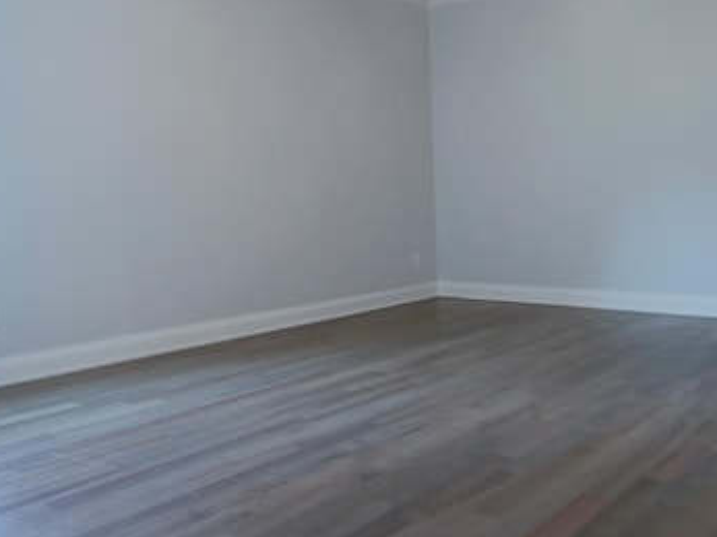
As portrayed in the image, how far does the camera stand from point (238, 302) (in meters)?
4.83

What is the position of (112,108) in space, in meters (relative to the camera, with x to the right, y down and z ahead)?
(-1.45, -0.97, 4.14)

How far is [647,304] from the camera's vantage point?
16.0ft

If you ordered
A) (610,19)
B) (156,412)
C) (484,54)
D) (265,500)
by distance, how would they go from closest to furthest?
1. (265,500)
2. (156,412)
3. (610,19)
4. (484,54)

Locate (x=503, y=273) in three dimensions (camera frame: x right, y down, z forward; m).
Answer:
(1.34, 0.04, 5.87)

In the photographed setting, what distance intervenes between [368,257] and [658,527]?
4114 mm

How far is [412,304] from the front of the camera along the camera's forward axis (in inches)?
233

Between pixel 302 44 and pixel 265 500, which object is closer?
pixel 265 500

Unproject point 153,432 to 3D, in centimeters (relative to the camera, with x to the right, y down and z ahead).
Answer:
(-83, 68, 291)

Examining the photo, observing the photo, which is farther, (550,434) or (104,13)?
(104,13)

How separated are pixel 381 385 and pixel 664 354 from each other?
5.41 feet

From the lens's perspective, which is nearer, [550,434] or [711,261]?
[550,434]

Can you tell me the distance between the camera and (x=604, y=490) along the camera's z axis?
200 centimetres

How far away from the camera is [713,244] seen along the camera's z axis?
14.7 ft

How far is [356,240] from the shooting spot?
18.4 ft

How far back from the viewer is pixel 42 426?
3.10m

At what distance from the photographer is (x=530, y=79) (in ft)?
18.0

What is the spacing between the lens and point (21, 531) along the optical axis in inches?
83.3

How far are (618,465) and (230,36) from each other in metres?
3.82

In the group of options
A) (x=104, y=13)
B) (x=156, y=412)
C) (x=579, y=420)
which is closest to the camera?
(x=579, y=420)

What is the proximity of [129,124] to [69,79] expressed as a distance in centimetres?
41

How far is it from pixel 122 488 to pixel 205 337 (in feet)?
7.54

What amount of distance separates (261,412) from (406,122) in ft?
11.8
